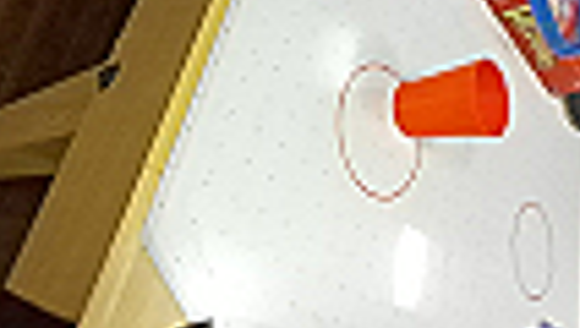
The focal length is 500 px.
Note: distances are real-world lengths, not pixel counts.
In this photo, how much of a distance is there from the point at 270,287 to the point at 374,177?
0.495ft

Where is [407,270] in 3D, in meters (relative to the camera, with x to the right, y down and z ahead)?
(0.111, 0.100, 0.479)

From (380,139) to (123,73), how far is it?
0.234 metres

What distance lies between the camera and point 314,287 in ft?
1.275

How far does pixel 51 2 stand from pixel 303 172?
84.4cm

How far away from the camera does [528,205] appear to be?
0.678 m

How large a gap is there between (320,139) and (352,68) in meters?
0.081

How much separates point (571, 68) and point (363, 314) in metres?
0.488

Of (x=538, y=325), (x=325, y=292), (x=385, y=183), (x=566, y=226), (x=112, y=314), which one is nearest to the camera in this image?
(x=112, y=314)

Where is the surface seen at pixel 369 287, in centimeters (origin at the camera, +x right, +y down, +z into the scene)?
(6.8, 10.6, 43.8)

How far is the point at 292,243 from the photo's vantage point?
0.375 meters

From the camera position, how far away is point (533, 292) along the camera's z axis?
0.668m

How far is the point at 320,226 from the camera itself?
0.398 metres

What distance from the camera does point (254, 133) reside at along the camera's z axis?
35.5 centimetres

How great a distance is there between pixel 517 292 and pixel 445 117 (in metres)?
0.319

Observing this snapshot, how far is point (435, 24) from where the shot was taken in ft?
1.779

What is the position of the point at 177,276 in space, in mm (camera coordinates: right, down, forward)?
(-68, 67, 303)

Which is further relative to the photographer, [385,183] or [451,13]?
[451,13]

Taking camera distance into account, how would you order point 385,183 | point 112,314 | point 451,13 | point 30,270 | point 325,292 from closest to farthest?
point 112,314
point 30,270
point 325,292
point 385,183
point 451,13

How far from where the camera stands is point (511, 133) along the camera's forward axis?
2.150ft

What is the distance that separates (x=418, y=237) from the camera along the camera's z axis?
1.629ft

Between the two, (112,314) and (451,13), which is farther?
(451,13)
